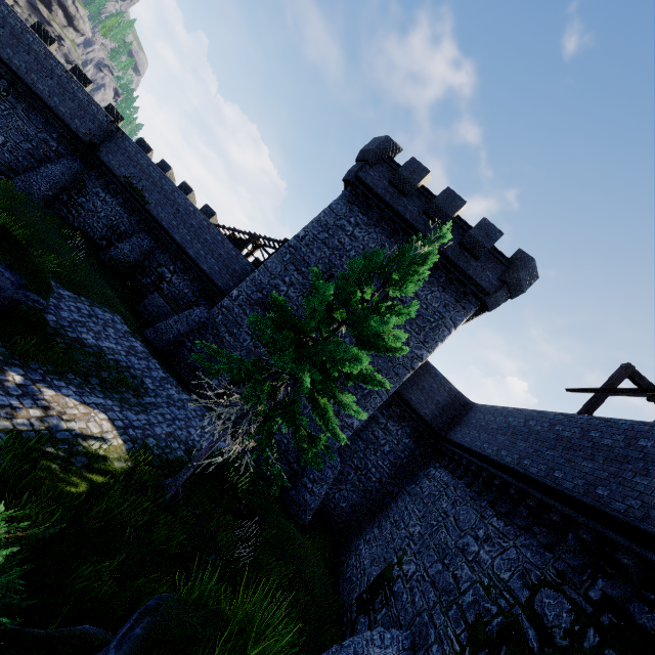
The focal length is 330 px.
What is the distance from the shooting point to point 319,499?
1570 cm

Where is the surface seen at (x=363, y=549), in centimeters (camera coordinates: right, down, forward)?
(172, 1049, 1551)

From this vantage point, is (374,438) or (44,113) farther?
(44,113)

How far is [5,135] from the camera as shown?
71.7 ft

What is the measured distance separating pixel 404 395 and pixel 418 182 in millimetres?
11693

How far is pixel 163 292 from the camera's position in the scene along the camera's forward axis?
21.9 meters

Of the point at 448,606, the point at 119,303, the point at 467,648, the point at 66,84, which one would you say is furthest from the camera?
the point at 66,84

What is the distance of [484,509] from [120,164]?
29399 millimetres

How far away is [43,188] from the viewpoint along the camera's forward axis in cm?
2247

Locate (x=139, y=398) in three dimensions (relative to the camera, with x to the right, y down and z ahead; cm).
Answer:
(-683, 259, 1191)

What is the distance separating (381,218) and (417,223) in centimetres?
196

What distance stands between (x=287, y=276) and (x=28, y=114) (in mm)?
21631

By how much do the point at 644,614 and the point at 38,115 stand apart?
35494 millimetres

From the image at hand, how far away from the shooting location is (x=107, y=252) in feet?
69.1

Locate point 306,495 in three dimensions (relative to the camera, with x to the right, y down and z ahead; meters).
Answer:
(-0.98, 7.85, 15.27)

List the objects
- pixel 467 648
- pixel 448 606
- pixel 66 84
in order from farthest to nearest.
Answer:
1. pixel 66 84
2. pixel 448 606
3. pixel 467 648

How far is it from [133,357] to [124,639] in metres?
11.6

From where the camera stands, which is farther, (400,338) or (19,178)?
(19,178)

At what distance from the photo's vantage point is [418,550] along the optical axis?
11.9m

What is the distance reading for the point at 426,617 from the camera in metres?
9.01

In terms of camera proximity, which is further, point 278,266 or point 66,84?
point 66,84

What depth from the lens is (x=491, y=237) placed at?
54.7ft

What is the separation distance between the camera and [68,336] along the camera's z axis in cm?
1109
